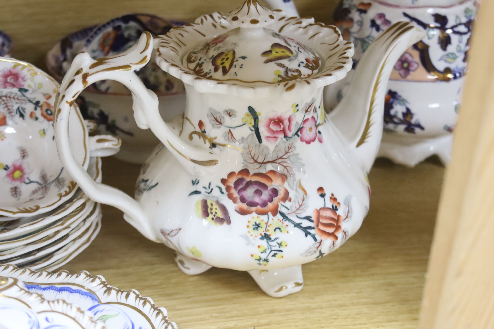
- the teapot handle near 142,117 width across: 68 mm
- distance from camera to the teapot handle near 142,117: 469 mm
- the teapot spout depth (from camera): 534 mm
